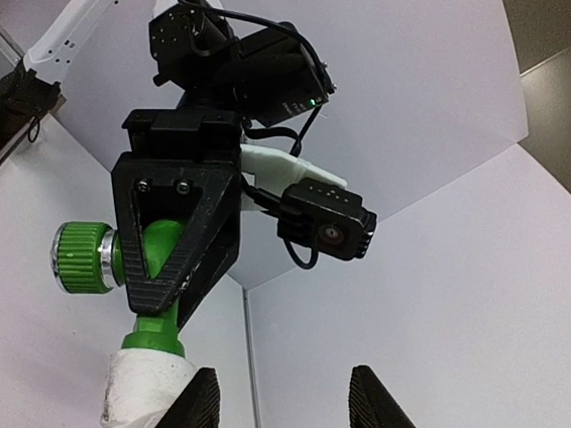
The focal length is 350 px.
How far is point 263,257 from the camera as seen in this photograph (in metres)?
0.981

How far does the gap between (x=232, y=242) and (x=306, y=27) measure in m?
0.554

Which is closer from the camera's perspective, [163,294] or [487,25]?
[163,294]

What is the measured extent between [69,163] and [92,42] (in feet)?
0.793

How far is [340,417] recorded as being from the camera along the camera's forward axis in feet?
2.195

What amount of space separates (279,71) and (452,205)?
79.8 cm

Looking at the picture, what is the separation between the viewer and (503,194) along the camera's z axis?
2.595ft

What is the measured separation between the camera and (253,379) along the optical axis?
0.813 meters

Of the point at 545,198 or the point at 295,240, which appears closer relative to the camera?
the point at 295,240

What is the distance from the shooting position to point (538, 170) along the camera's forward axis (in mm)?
766

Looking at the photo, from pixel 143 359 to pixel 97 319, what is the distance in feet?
1.576

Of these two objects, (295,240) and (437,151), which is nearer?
(295,240)

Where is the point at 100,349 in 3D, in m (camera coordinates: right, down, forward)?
(-0.292, 0.216, 0.469)

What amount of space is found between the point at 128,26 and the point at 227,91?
464 millimetres

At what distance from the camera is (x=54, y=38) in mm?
358

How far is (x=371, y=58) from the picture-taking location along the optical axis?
2.154 feet

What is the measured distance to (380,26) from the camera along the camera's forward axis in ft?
1.999

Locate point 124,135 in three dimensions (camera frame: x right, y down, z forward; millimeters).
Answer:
(-345, -166, 680)

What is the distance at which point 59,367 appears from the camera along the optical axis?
0.383 metres

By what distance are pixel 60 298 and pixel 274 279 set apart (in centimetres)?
67.0

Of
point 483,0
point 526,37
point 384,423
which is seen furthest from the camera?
point 526,37

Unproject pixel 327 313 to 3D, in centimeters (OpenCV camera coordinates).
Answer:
(10.8, 25.7, 87.1)

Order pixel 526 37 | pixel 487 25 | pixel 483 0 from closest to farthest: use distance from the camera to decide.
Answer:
1. pixel 483 0
2. pixel 487 25
3. pixel 526 37
